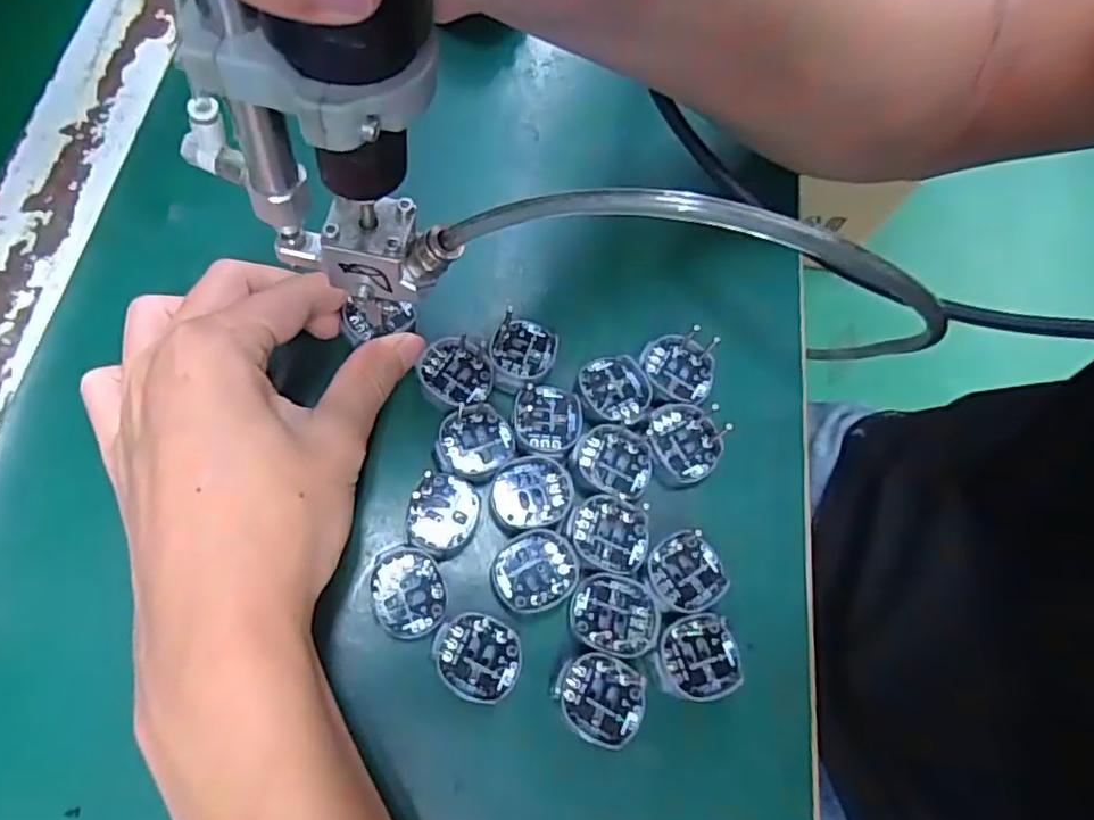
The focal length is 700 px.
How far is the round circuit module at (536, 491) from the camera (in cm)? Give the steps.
Edges: (489, 495), (574, 495)
Physical size ≈ 3.0 cm
Apparent size = 574 - 489 = 85 px
Depth = focal length * physical size / apparent size = 700 * 3.0 / 85 = 24.7 cm
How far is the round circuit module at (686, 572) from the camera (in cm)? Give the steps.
Edges: (662, 540), (706, 611)
Physical size ≈ 2.8 cm
Apparent size = sqrt((706 - 662)^2 + (611 - 540)^2) = 84 px
Depth = focal length * physical size / apparent size = 700 * 2.8 / 84 = 23.3 cm
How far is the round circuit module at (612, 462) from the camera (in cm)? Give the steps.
Edges: (570, 462), (653, 462)
Physical size ≈ 2.9 cm
Apparent size = 653 - 570 = 83 px
Depth = focal length * physical size / apparent size = 700 * 2.9 / 83 = 24.5 cm
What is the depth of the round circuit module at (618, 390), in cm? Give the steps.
Edges: (575, 389), (650, 389)
Physical size ≈ 2.8 cm
Apparent size = 650 - 575 = 75 px
Depth = focal length * physical size / apparent size = 700 * 2.8 / 75 = 26.1 cm
